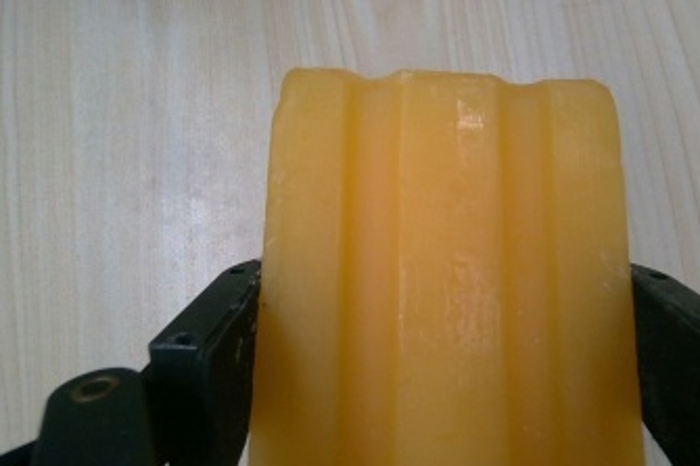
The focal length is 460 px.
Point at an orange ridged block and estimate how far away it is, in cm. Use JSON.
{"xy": [446, 385], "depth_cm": 7.6}
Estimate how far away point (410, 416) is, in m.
0.075
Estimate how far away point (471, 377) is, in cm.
7.7
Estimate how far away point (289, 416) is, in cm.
7.7
